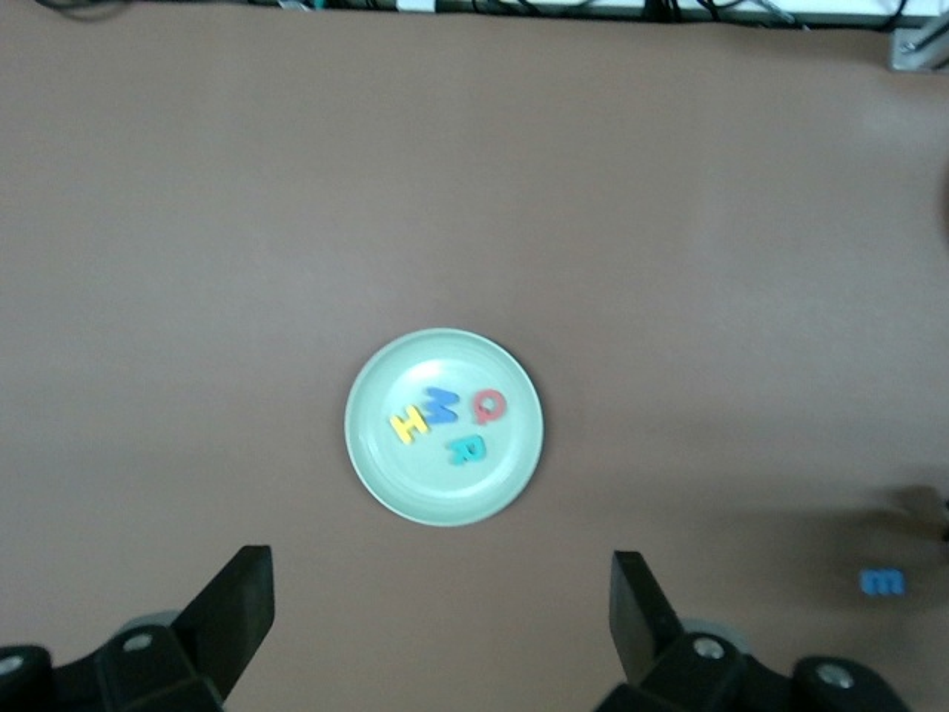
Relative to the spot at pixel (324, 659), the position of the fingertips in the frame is higher.
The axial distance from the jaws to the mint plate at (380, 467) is 42.8 cm.
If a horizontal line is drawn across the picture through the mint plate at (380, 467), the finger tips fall below it.
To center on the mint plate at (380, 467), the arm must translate left.
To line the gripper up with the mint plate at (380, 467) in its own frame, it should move 9.3 cm left and 8.5 cm down.
